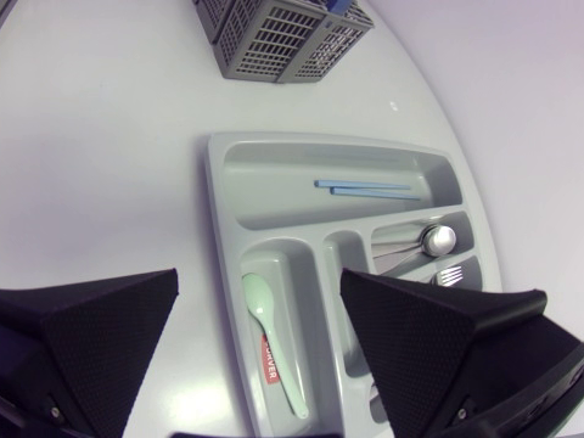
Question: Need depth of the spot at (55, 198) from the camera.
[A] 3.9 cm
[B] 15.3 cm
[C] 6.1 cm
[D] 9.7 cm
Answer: B

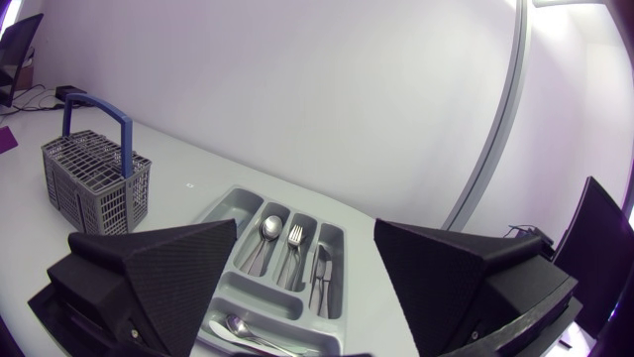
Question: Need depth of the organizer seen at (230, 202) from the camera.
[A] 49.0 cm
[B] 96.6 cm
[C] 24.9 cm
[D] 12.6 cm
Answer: A

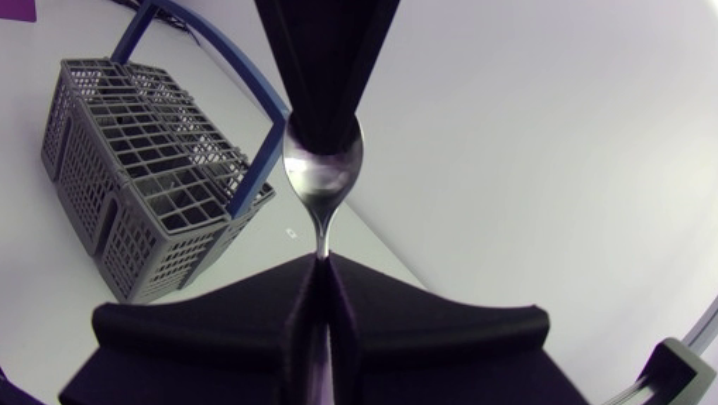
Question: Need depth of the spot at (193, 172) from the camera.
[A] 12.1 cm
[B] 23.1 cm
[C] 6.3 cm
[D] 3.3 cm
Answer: B

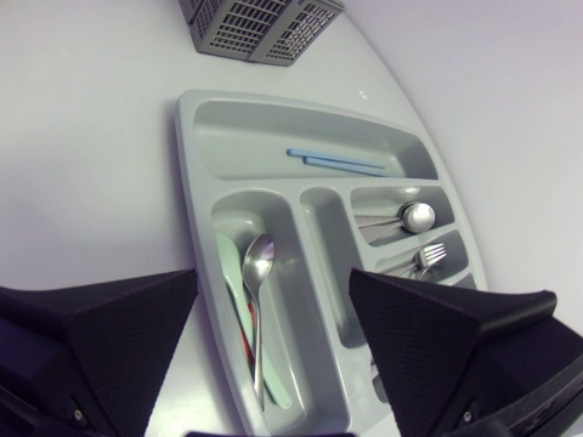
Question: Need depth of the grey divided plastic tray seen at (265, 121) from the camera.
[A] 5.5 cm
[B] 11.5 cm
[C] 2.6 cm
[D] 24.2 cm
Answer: D

